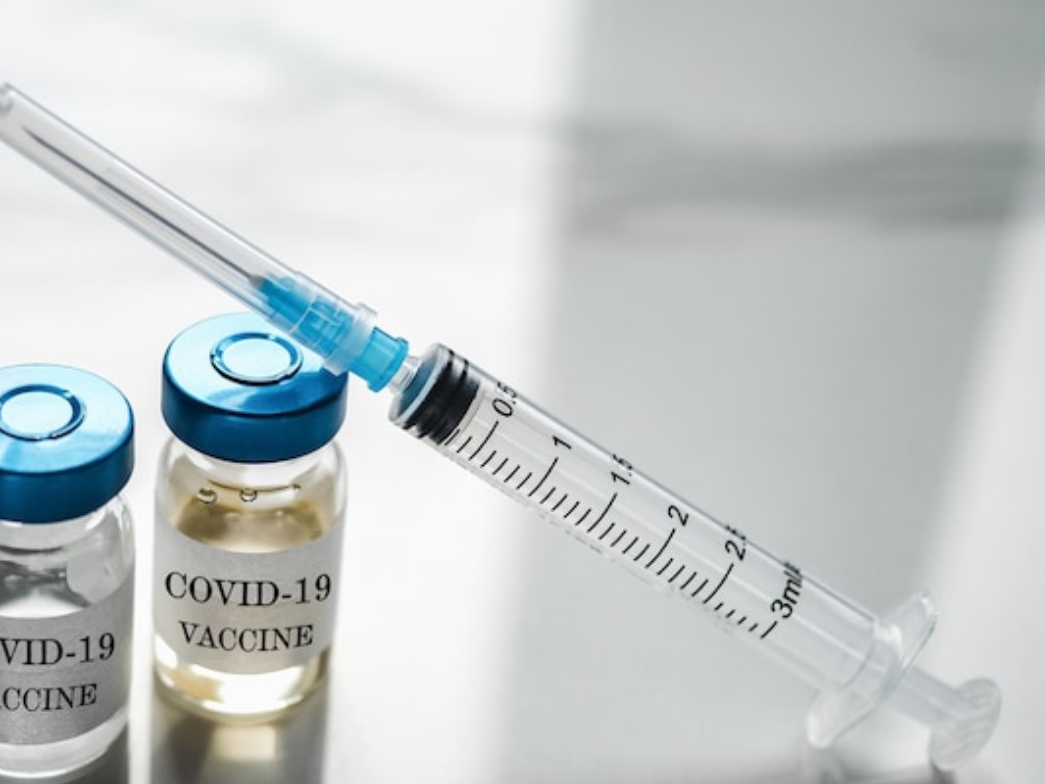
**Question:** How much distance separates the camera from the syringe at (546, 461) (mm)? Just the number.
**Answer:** 307

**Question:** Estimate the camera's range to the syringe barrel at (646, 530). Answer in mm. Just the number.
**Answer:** 310

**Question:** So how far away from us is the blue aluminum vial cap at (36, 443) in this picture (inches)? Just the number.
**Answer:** 11.0

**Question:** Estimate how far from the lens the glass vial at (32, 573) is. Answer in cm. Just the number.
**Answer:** 29.1

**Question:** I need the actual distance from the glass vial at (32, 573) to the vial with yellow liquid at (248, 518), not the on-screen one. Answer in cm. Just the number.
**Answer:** 2.4

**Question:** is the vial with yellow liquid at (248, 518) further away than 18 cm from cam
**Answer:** yes

